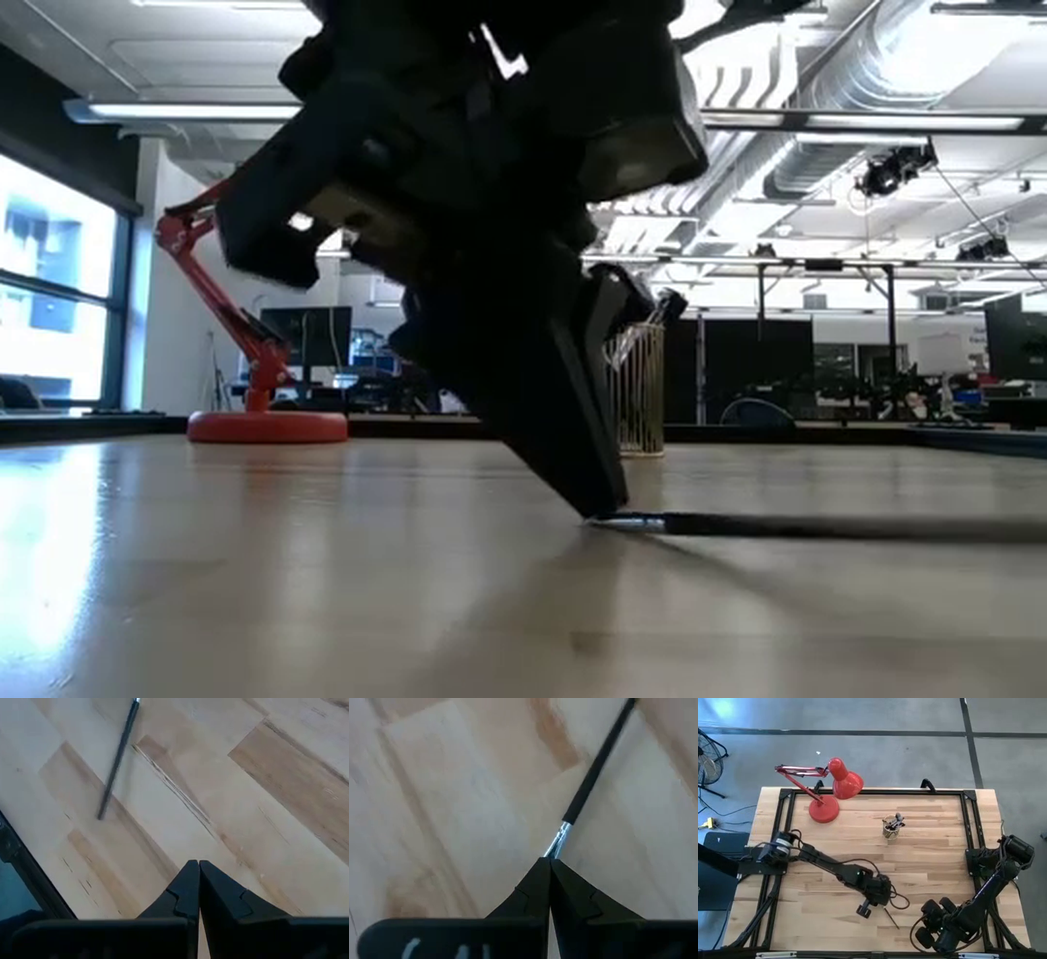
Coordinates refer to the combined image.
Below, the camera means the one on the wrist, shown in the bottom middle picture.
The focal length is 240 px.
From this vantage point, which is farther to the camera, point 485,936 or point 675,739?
point 675,739

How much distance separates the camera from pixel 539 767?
112 mm

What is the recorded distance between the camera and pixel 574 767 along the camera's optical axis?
0.368ft

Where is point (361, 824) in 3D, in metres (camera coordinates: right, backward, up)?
(-0.071, -0.105, 0.002)

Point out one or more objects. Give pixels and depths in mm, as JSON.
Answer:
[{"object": "silver collar", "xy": [556, 840], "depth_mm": 107}, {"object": "handle", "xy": [598, 759], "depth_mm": 113}]

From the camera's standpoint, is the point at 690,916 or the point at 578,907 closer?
the point at 578,907

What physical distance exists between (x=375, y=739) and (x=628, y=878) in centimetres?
13.4

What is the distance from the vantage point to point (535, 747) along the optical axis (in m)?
0.113

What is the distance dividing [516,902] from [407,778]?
0.080m

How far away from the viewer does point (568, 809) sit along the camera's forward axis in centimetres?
10.9

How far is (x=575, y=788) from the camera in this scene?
0.363ft

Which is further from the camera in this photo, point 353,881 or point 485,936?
point 353,881

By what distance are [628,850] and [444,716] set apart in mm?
108

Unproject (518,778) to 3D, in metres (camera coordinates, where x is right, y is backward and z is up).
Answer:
(-0.003, -0.111, 0.024)

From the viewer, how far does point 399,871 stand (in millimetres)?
103

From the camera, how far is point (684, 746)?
0.116m

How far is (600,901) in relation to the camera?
0.218 feet

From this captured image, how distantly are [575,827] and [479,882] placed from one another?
4.9cm
